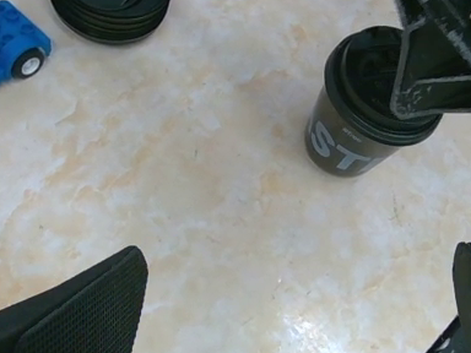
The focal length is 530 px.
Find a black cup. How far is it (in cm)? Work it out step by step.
Location: (353, 131)
Opposite edges: (333, 49), (386, 158)
Size in the image = √((386 - 333)² + (158 - 49)²) = 121 px
Actual size ≈ 8.4 cm
Distance from the camera = focal length · actual size / size in the image = 530 · 8.4 / 121 = 36.8 cm
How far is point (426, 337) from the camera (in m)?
0.41
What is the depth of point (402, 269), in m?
0.43
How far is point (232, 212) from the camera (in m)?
0.40
